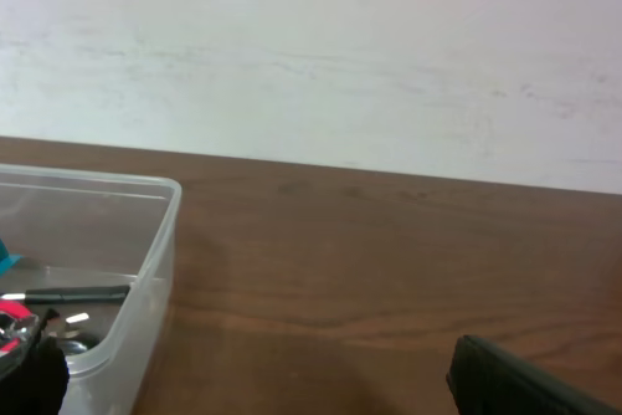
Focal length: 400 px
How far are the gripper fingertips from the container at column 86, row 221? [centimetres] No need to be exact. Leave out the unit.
29
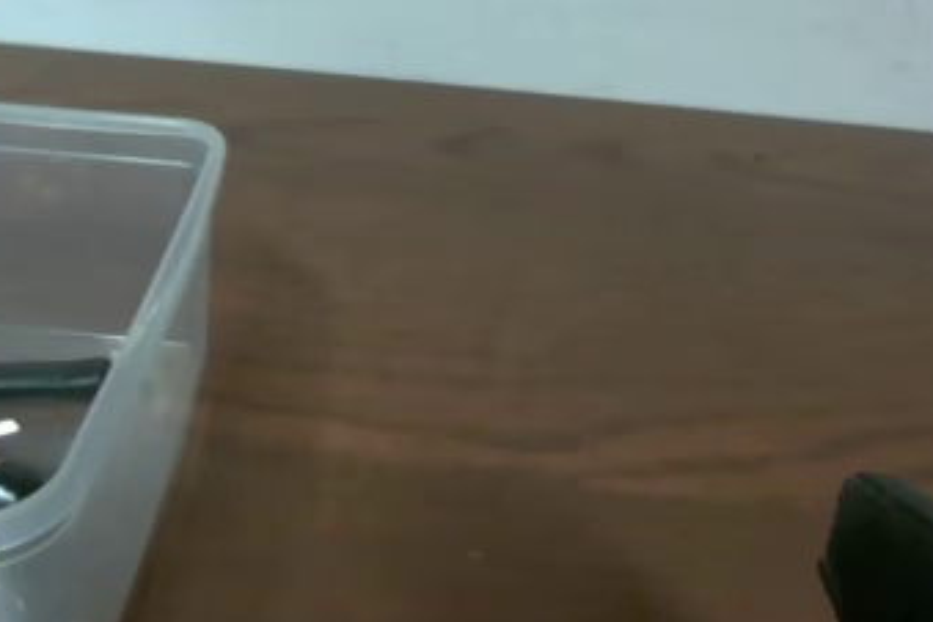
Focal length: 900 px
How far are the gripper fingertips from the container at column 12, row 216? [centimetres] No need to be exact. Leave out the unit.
29
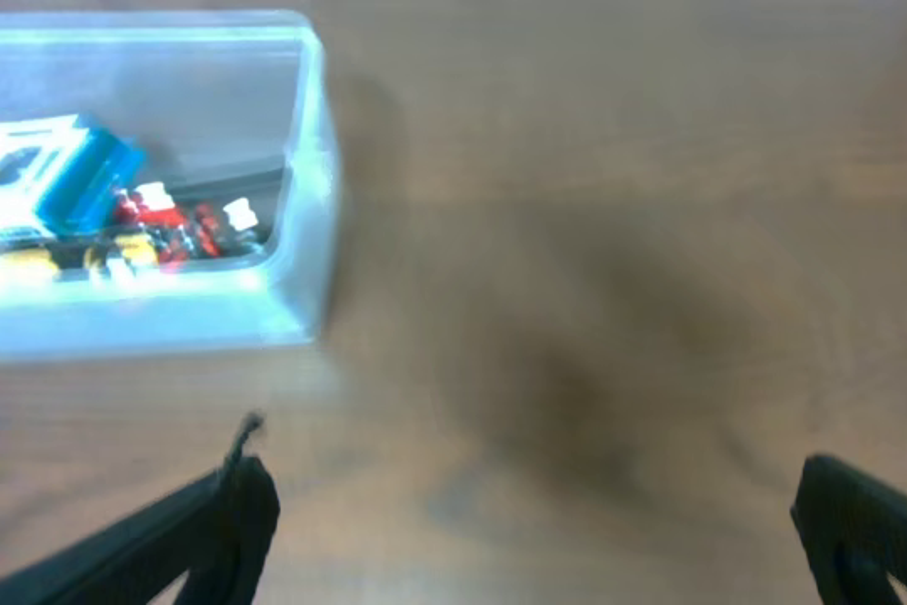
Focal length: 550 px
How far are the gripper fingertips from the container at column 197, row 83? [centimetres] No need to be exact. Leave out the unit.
39
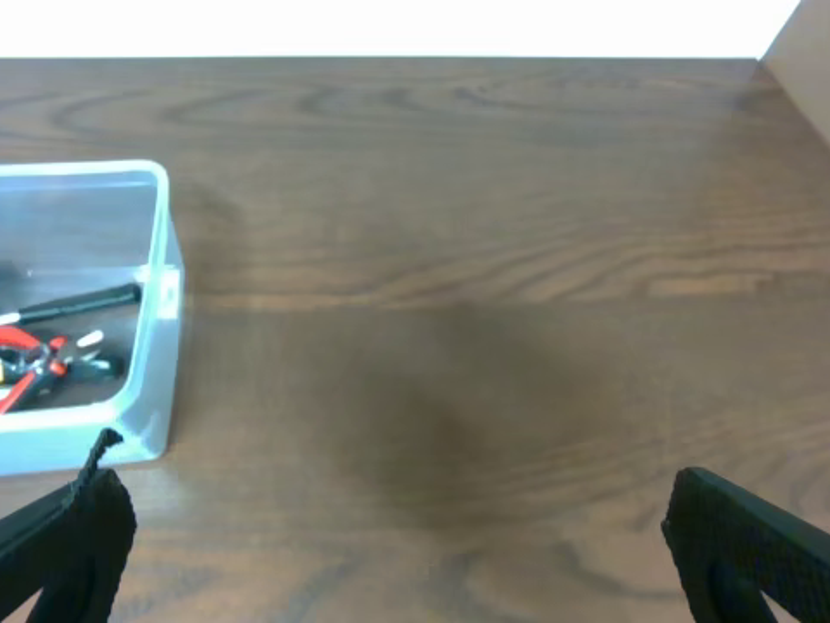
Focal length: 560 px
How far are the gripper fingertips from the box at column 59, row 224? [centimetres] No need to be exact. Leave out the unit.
40
